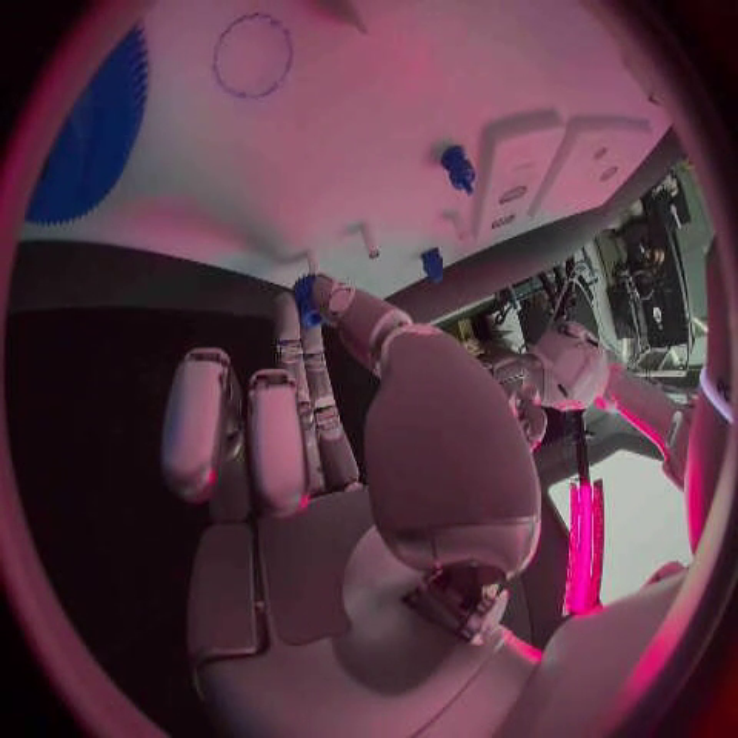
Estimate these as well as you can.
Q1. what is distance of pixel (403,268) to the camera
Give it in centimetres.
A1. 21 cm

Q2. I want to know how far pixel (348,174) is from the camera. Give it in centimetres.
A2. 8 cm

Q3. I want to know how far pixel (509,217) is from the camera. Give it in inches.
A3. 6 in

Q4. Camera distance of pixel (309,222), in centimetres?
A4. 11 cm

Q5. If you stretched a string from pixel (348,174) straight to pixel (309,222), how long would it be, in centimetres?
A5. 3 cm

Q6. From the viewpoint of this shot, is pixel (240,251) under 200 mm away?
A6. yes

